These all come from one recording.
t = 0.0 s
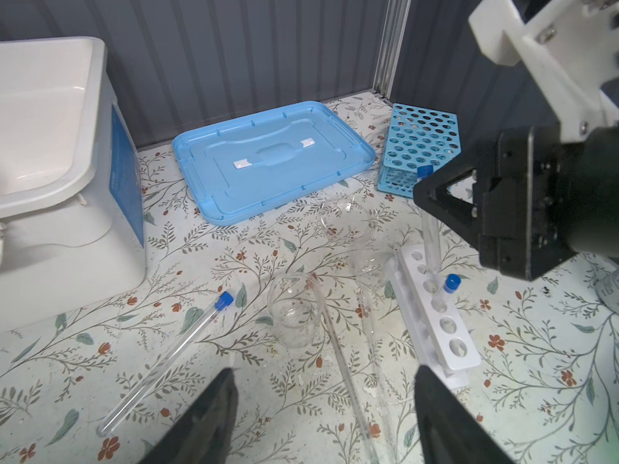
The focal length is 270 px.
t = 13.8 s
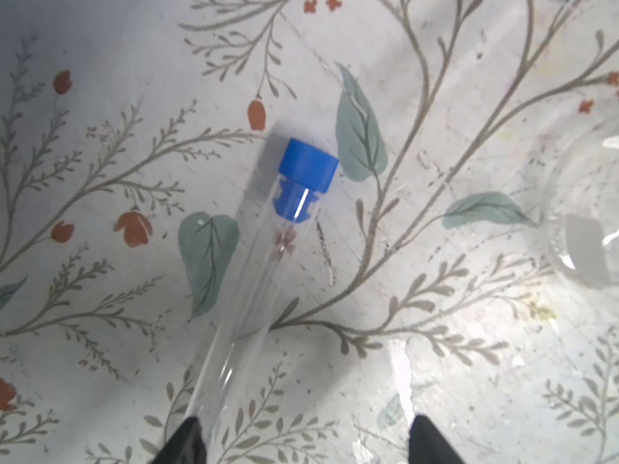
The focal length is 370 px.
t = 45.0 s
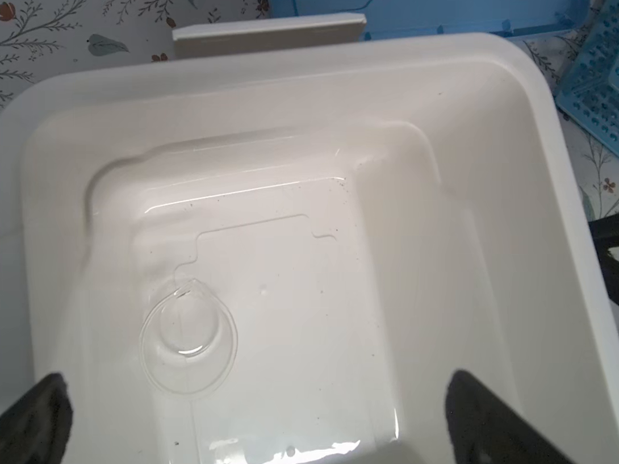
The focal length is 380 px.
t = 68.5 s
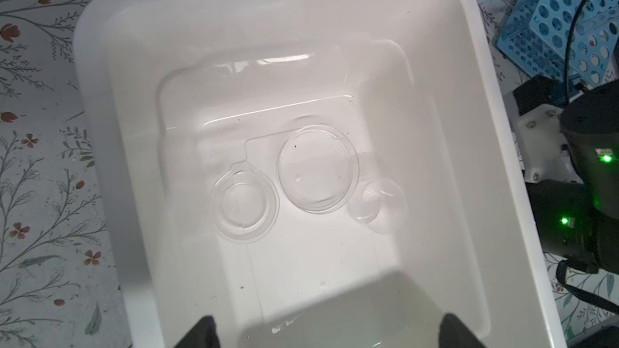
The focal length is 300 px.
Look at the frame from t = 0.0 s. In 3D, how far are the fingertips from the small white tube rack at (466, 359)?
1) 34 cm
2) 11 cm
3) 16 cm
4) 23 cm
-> 4) 23 cm
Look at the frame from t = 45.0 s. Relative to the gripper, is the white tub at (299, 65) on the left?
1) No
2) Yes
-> 1) No
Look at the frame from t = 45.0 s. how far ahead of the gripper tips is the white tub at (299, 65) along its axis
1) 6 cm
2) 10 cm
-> 2) 10 cm
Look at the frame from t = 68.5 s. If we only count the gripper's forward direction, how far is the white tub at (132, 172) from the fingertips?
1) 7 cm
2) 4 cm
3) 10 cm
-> 1) 7 cm
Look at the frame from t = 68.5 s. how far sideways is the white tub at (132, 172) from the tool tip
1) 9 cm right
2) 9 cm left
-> 2) 9 cm left
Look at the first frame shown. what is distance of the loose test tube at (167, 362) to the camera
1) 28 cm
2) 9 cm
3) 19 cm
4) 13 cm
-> 1) 28 cm
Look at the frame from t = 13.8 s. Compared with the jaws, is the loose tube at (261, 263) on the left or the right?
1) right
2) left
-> 2) left
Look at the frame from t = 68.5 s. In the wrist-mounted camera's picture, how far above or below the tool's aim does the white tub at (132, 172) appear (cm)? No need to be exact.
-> 2 cm up
